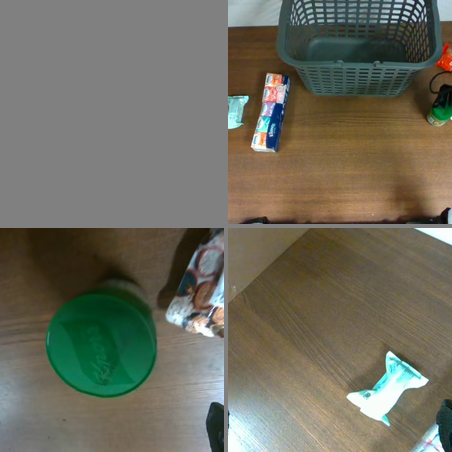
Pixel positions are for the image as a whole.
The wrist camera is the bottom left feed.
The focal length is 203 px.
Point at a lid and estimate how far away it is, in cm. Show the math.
Pixel: (101, 344)
Edge pixels: (79, 296), (132, 390)
Size in pixels = sqrt((132 - 79)^2 + (390 - 296)^2) = 108 px
Real size: about 6.4 cm
Depth = focal length * real size / size in pixels = 203 * 6.4 / 108 = 12.0 cm
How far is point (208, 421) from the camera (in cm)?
9.4
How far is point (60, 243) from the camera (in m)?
0.179
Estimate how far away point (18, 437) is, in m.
0.287
